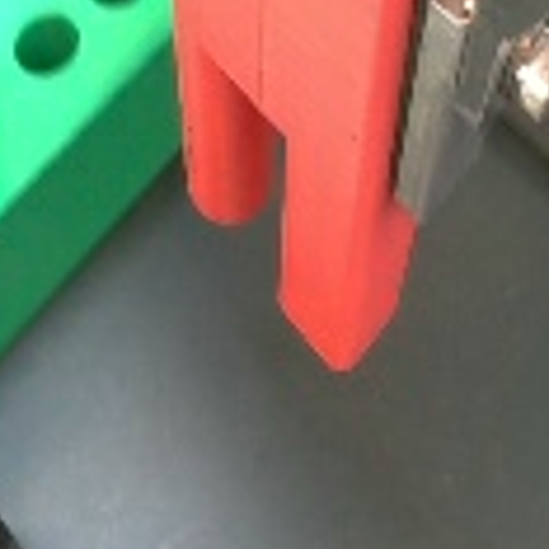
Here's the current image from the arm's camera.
Has point column 171, row 77 got more than 13 centimetres of space between it and the camera? (Y/N) Y.
Quick one: point column 326, row 326 or point column 194, row 419, which is farther out from the camera? Point column 194, row 419.
depth of point column 175, row 340 relative to point column 513, row 25, how much more 15.6 centimetres.
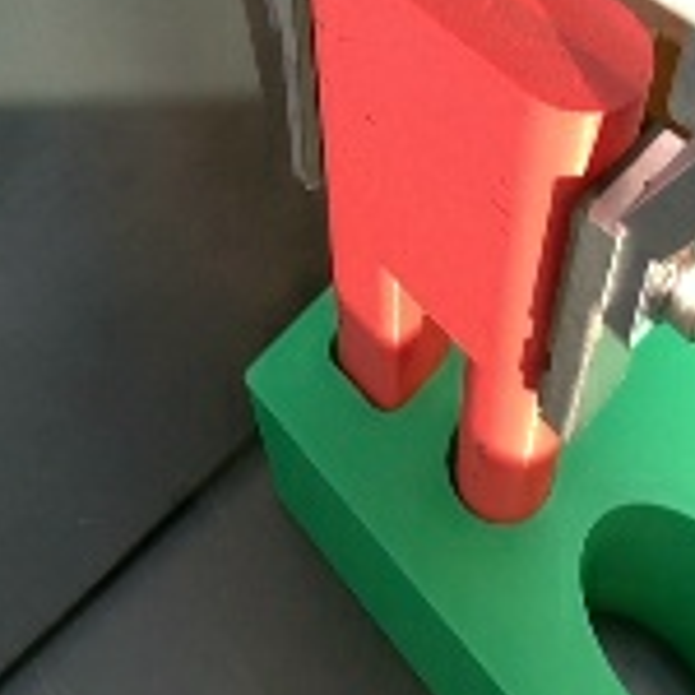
Has point column 664, row 349 got more than 7 centimetres of space between it and the camera? (Y/N) Y.
Quick one: point column 136, row 44 or point column 581, row 48, which is farther out from the camera? Point column 136, row 44.
depth of point column 354, row 322 relative to point column 280, row 25, how much more 3.1 centimetres.
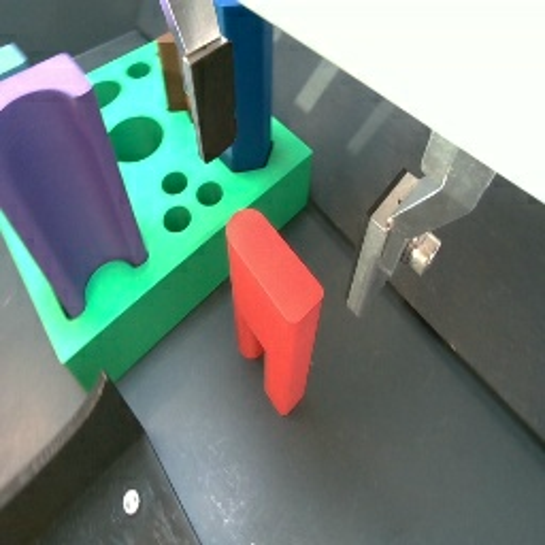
Has point column 101, row 162 got more than 35 centimetres of space between it and the camera? (Y/N) N.
Quick one: point column 450, row 386 or point column 15, row 26, which is farther out from the camera? Point column 15, row 26.
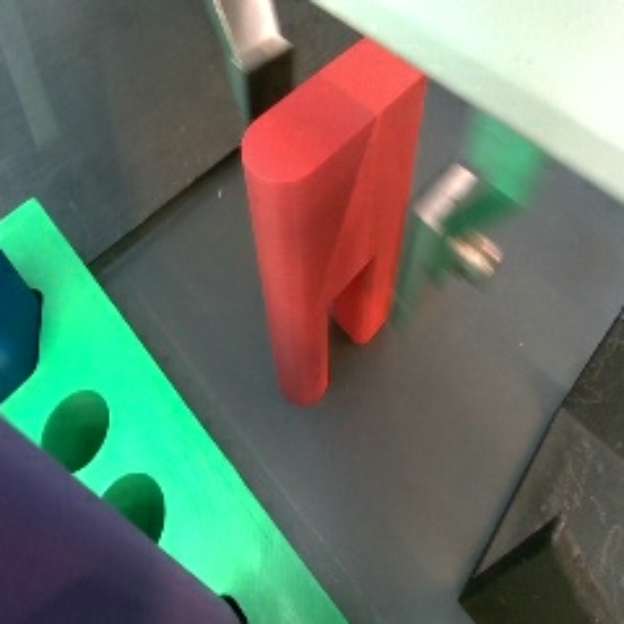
Has point column 399, row 365 got more than 10 centimetres of space between it and the camera? (Y/N) Y.
Quick one: point column 354, row 552 or point column 180, row 76, which is farther out from the camera? Point column 180, row 76.
